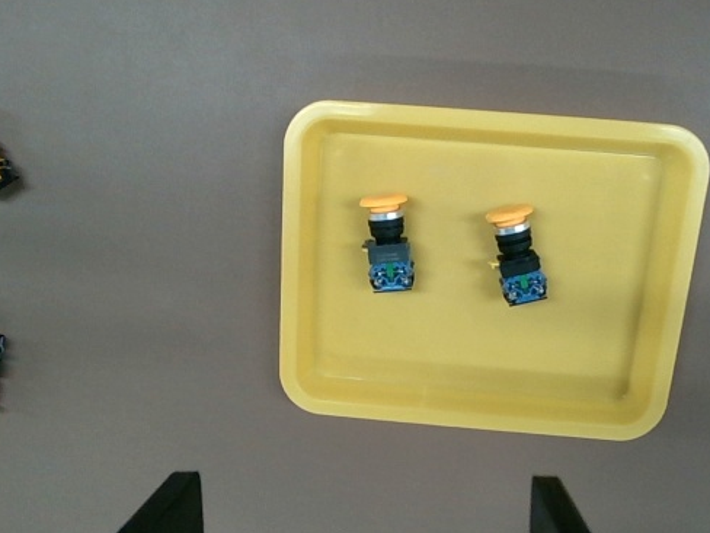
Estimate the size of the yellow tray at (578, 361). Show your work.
Actual span ≈ 33.1 cm
Edge pixels: (283, 256), (687, 285)
Apparent span = √((687 − 283)² + (285 − 256)²) = 405 px
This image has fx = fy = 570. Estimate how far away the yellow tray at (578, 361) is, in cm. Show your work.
Depth = focal length × actual span ÷ apparent span = 570 × 33.1 ÷ 405 = 46.6 cm
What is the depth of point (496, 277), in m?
0.488
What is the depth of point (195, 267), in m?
0.501
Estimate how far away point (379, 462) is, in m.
0.533
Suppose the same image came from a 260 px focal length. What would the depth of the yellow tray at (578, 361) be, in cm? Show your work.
Depth = focal length × actual span ÷ apparent span = 260 × 33.1 ÷ 405 = 21.2 cm
